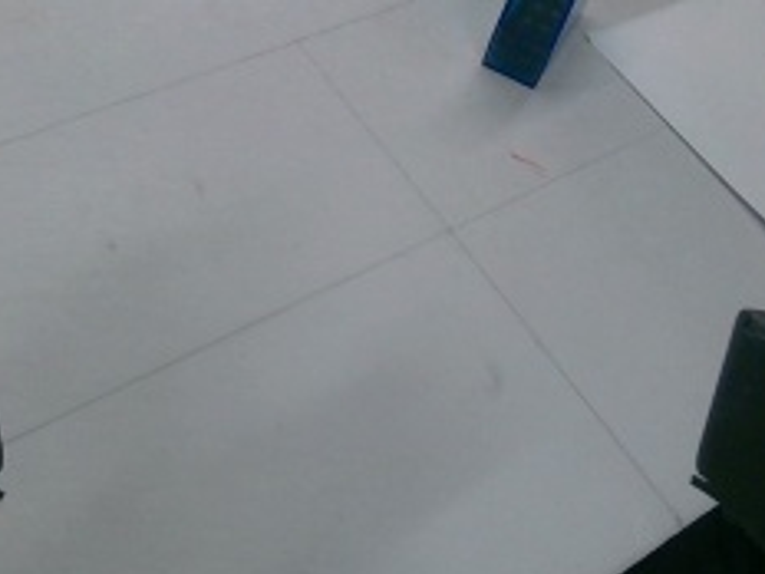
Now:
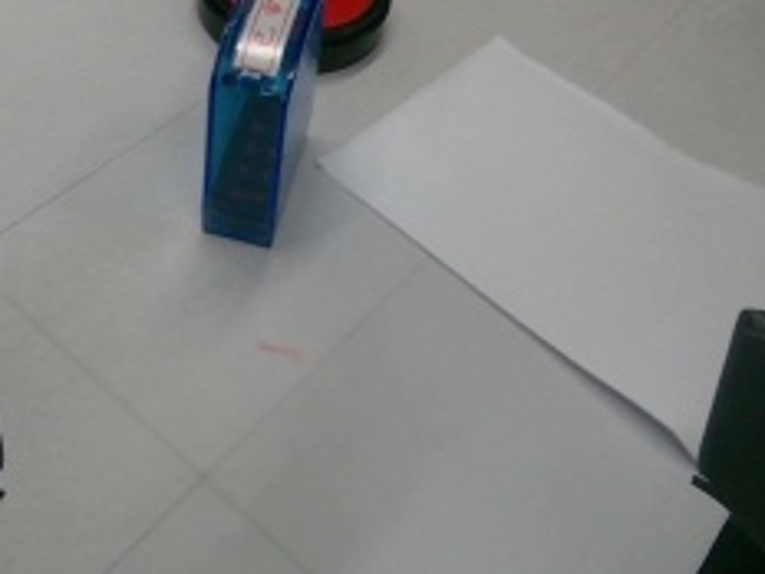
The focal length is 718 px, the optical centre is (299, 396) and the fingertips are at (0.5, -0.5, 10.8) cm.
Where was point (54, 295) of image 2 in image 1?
[360, 81]
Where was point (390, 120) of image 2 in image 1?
[658, 16]
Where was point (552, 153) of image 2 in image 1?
out of view
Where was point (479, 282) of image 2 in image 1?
[706, 153]
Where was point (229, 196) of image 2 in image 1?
[509, 44]
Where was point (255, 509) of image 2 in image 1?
[484, 261]
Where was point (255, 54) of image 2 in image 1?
out of view
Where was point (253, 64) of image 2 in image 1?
out of view
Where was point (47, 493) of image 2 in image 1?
[331, 209]
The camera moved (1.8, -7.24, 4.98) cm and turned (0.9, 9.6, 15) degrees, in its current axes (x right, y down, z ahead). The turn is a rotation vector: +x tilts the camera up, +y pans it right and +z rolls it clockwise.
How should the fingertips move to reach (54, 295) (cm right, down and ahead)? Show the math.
Same point in image 1: (360, 81)
Lens distortion: small
Corrected for the turn = (360, 81) rotated by (-0.9, -9.6, -15) degrees = (158, 102)
Parallax in y = 102 − 295 = -193 px
Pixels from centre = 102 − 396 = -294 px
Depth = (focal length × move down − pixels from centre × move ahead) ÷ parallax = (718 × (-7.24) − (-294) × 4.98) ÷ (-193) = (-5198.32 − (-1464.12)) ÷ (-193) = -3734.2 ÷ (-193) = 19.3 cm
Right of the camera = (x − centre x) × depth ÷ focal length = (54 − 299) × 19.3 ÷ 718 = -6.6 cm
Down from the camera = (y − centre y) × depth ÷ focal length = (295 − 396) × 19.3 ÷ 718 = -2.7 cm
From the fingertips = (right, down, depth) − fingertips = (-6.6, -2.7, 19.3) − (0.5, -0.5, 10.8) = (-7.1, -2.2, 8.5) cm
Between the fingers? no
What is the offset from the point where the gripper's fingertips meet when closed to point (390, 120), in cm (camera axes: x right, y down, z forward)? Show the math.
Same point in image 1: (658, 16)
Lens distortion: small
Corrected for the turn = (658, 16) rotated by (-0.9, -9.6, -15) degrees = (418, -10)
Parallax in y = -10 − 120 = -130 px
Pixels from centre = -10 − 396 = -406 px
Depth = (focal length × move down − pixels from centre × move ahead) ÷ parallax = (718 × (-7.24) − (-406) × 4.98) ÷ (-130) = (-5198.32 − (-2021.88)) ÷ (-130) = -3176.44 ÷ (-130) = 24.4 cm
Right of the camera = (x − centre x) × depth ÷ focal length = (390 − 299) × 24.4 ÷ 718 = 3.1 cm
Down from the camera = (y − centre y) × depth ÷ focal length = (120 − 396) × 24.4 ÷ 718 = -9.4 cm
From the fingertips = (right, down, depth) − fingertips = (3.1, -9.4, 24.4) − (0.5, -0.5, 10.8) = (2.6, -8.9, 13.6) cm
Between the fingers? no
